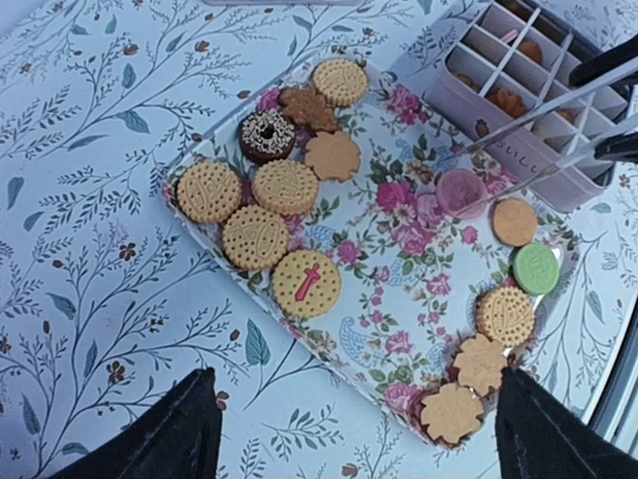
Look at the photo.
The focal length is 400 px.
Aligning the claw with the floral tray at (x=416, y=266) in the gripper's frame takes 4.4 centimetres to the right and 9.2 centimetres down.
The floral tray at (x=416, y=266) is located 20.8 centimetres from the end effector's fingertips.
